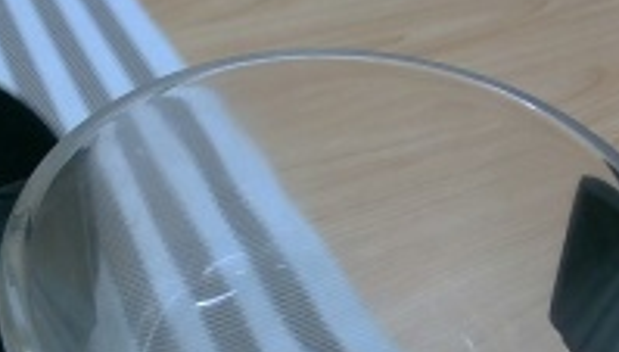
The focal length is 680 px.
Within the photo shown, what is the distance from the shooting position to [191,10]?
33.4 cm

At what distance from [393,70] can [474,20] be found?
0.268 metres

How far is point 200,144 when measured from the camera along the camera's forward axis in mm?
106

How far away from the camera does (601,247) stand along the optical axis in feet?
0.301

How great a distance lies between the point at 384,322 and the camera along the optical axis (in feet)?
0.444

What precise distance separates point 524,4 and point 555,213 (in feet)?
0.986

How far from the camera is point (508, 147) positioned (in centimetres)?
10.1

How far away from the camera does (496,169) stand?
10.5 cm

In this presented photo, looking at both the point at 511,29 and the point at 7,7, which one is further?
the point at 511,29

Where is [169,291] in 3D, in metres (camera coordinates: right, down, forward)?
(-0.025, 0.020, 0.118)

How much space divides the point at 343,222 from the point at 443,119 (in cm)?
2.9

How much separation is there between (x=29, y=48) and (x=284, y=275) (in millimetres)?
219

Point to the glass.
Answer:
[349,322]

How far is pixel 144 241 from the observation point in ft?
0.346

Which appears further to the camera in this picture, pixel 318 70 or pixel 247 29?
pixel 247 29

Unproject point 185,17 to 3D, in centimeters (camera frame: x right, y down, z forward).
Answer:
(-6.1, -7.7, 32.8)

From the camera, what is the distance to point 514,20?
358 mm
